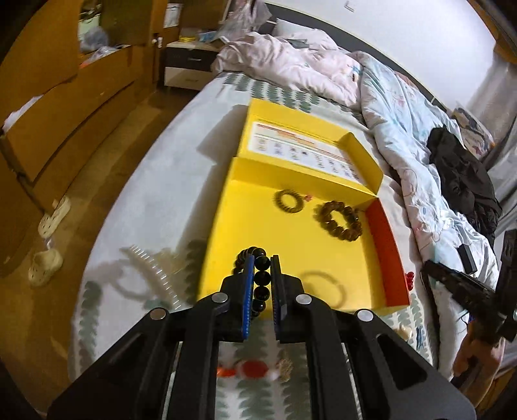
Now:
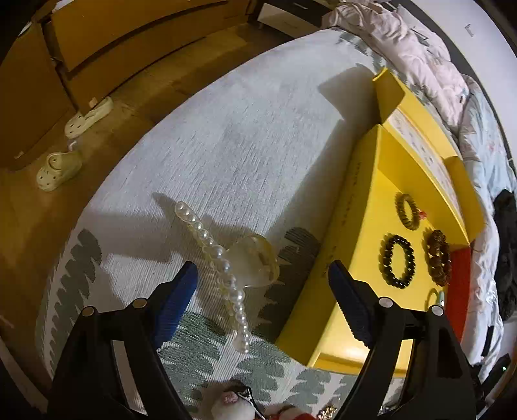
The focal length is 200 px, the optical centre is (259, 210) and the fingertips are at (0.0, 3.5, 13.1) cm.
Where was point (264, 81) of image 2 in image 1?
[162, 161]
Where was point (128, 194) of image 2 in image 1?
[107, 253]
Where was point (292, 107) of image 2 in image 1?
[181, 172]
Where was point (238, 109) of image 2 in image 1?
[150, 187]
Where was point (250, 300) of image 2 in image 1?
[177, 286]
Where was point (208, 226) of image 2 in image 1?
[149, 254]
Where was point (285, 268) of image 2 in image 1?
[191, 263]
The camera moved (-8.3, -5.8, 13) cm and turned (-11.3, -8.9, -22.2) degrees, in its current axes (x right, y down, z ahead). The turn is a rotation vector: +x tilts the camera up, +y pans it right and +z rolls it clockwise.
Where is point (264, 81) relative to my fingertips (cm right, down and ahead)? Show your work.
Match in image 1: (162, 161)
Lens distortion: too large to triangulate
Estimated depth ≈ 22.9 cm
Right of the camera ≈ 0.6 cm
Down from the camera ≈ -17.4 cm
From the fingertips = (right, down, depth) - fingertips = (0.6, -17.4, 22.9) - (0.0, 3.5, 13.1) = (0.6, -20.9, 9.8) cm
Is that point where the fingertips would close? no
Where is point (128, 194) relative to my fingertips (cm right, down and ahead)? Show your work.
Match in image 1: (107, 253)
Lens distortion: too large to triangulate
Estimated depth ≈ 15.0 cm
Right of the camera ≈ -11.7 cm
Down from the camera ≈ -1.4 cm
From the fingertips = (right, down, depth) - fingertips = (-11.7, -1.4, 15.0) - (0.0, 3.5, 13.1) = (-11.7, -4.9, 1.9) cm
Is that point where the fingertips would close? no
